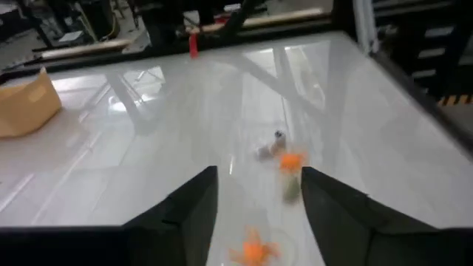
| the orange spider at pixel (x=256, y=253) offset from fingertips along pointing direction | 0.030 m |
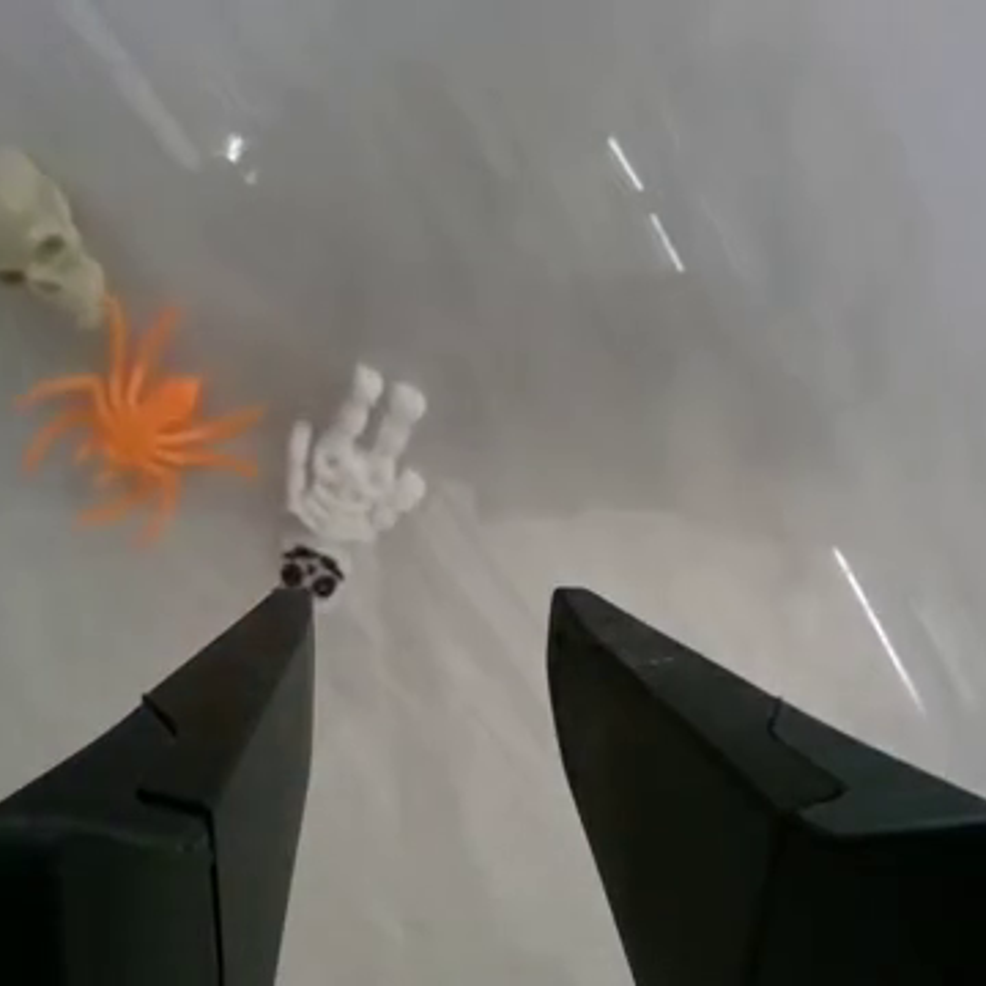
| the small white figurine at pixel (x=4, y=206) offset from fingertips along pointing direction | 0.033 m |
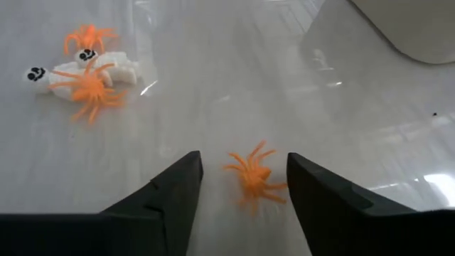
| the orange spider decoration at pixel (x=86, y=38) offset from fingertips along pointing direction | 0.050 m |
